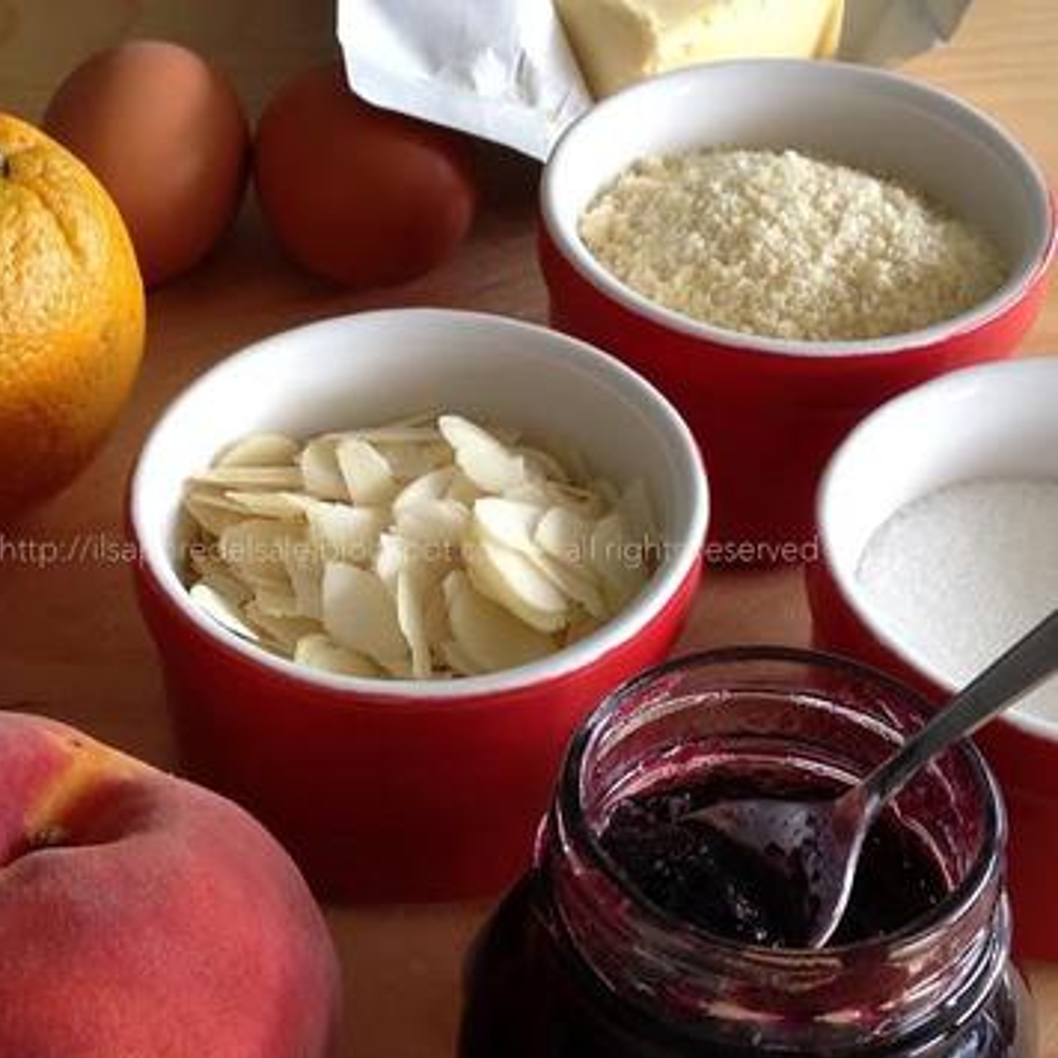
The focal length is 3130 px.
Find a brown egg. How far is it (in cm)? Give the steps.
Pixel: (158, 147)
Edge pixels: (111, 49), (206, 254)
Size in pixels = sqrt((206 - 111)^2 + (254 - 49)^2) = 226 px
True size: about 4.3 cm
Depth = focal length * true size / size in pixels = 3130 * 4.3 / 226 = 59.6 cm
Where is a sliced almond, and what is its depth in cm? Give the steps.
Pixel: (251, 476)
Edge pixels: (194, 476), (301, 476)
Size in pixels = 301 - 194 = 107 px
True size: about 1.8 cm
Depth = focal length * true size / size in pixels = 3130 * 1.8 / 107 = 52.7 cm
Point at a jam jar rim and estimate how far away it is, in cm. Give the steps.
Pixel: (783, 955)
Edge pixels: (569, 759), (1003, 854)
Size in pixels = sqrt((1003 - 569)^2 + (854 - 759)^2) = 444 px
True size: about 5.9 cm
Depth = focal length * true size / size in pixels = 3130 * 5.9 / 444 = 41.6 cm
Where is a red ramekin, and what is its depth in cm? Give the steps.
Pixel: (405, 738)
Edge pixels: (334, 893), (482, 316)
Size in pixels = sqrt((482 - 334)^2 + (893 - 316)^2) = 596 px
True size: about 9.5 cm
Depth = focal length * true size / size in pixels = 3130 * 9.5 / 596 = 49.9 cm
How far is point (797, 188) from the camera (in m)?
0.578
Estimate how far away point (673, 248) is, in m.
0.568
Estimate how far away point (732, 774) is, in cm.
45.5
